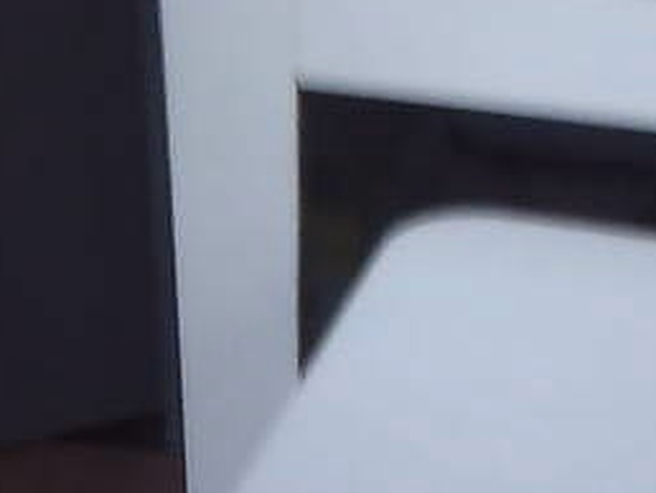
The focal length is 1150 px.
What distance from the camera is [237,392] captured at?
729mm

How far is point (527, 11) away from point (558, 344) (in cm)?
17.7

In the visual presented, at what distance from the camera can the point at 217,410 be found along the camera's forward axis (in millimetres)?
740

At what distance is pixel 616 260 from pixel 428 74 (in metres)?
0.14

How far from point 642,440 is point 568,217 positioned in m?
0.20

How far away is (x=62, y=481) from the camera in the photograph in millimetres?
1625

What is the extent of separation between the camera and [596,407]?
1.464 ft

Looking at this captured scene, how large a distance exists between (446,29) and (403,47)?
1.00 inches

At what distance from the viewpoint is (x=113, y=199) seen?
1472 millimetres

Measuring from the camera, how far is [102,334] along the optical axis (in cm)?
157.4

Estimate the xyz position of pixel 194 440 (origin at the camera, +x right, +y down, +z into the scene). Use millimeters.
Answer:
(-80, 119, 756)

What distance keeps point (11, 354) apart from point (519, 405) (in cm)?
120.5

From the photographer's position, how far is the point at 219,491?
2.530 ft

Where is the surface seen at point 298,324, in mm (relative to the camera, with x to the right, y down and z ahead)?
(-16, 45, 692)

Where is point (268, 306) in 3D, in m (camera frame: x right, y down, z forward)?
(-0.034, 0.034, 0.692)

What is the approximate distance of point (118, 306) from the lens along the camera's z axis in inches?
61.25

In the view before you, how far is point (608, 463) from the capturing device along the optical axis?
0.42 meters
